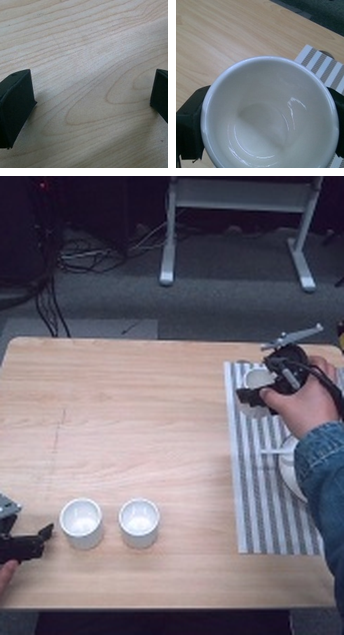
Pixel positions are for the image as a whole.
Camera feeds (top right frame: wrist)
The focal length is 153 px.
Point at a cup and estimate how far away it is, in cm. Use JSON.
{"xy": [270, 113], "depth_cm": 9.4}
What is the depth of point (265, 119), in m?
0.094
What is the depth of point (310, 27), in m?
0.342
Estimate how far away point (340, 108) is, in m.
0.072
